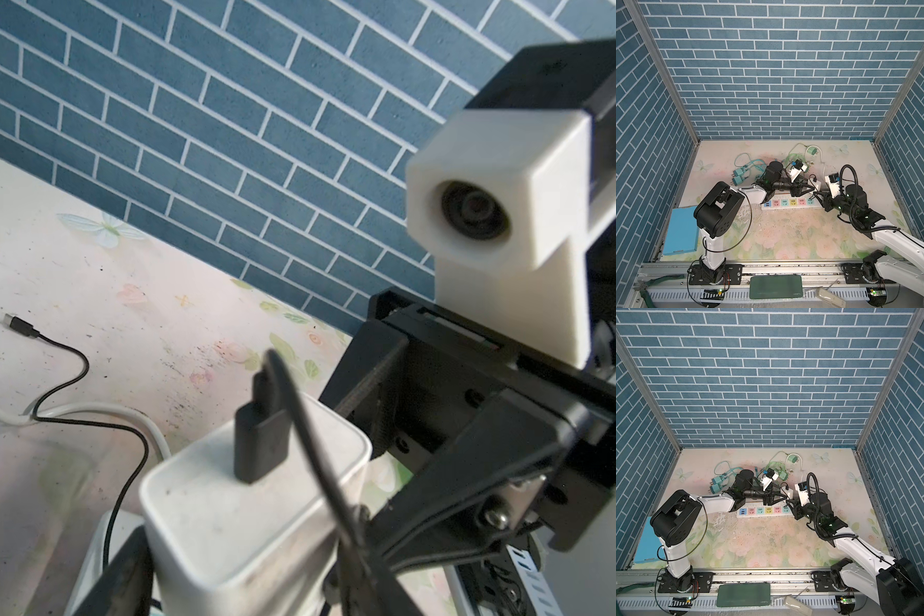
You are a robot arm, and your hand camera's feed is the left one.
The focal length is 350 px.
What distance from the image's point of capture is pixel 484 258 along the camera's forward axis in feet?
0.35

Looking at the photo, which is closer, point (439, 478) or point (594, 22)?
point (439, 478)

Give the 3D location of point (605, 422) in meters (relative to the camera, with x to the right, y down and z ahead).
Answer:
(0.086, 0.032, 0.122)

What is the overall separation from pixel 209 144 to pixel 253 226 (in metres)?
0.13

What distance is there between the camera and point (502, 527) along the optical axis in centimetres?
13.0

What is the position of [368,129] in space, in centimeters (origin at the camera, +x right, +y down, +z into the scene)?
(7.6, -22.8, 53.2)

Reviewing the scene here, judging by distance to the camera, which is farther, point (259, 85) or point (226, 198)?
point (226, 198)

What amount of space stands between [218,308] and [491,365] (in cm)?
37.5

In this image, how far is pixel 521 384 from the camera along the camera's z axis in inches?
5.06

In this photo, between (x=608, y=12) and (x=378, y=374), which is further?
(x=608, y=12)

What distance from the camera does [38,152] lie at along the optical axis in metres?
0.51

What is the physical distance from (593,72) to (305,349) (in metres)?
0.42

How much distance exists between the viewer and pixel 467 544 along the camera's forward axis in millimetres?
131

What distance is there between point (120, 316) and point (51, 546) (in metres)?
0.22

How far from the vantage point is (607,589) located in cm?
46.5

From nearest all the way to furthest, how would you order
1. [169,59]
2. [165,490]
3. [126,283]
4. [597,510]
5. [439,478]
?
1. [165,490]
2. [439,478]
3. [597,510]
4. [126,283]
5. [169,59]

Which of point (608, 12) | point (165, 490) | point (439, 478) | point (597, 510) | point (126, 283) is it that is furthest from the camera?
point (608, 12)

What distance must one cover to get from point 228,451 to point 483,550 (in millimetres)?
110

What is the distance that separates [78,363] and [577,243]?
1.064 ft

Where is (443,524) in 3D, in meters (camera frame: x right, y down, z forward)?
(0.046, 0.072, 0.132)

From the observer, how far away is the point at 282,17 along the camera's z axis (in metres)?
0.46

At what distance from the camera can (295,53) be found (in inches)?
18.99

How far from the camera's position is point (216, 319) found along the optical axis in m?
0.44
